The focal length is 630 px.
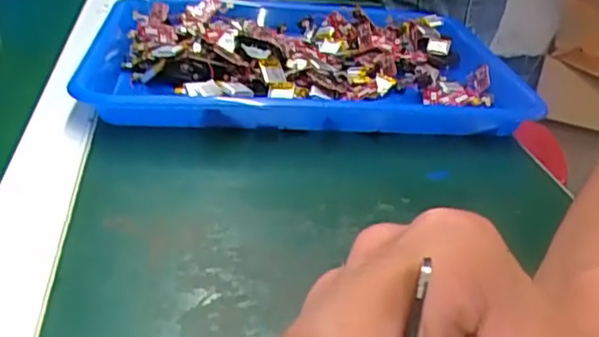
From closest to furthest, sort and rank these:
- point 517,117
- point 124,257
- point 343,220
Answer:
1. point 124,257
2. point 343,220
3. point 517,117

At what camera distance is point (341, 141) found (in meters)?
0.447

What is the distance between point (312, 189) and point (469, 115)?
129 millimetres

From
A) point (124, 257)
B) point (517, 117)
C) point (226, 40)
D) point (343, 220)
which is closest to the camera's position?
point (124, 257)

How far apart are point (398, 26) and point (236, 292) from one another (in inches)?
14.11

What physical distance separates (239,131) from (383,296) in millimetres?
318

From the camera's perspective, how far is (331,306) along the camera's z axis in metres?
0.125

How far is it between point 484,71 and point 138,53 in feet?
0.932

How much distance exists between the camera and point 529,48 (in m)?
2.401

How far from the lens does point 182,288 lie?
296 mm

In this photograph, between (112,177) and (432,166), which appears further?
(432,166)

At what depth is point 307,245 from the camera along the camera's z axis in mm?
336

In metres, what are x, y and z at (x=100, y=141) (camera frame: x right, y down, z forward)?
(-0.128, -0.017, 0.415)

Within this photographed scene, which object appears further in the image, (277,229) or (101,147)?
(101,147)

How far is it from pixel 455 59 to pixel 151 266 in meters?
0.359

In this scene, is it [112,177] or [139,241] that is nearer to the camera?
[139,241]

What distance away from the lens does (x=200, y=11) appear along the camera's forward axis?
0.560 m

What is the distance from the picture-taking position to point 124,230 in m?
0.329

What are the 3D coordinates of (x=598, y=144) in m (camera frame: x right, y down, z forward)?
(0.824, -0.067, 1.712)

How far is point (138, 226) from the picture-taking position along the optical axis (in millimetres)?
333

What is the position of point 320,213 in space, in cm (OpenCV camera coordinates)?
(1.2, 2.5, 35.8)

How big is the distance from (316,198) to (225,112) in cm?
9.3

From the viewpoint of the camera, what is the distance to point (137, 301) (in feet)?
0.935
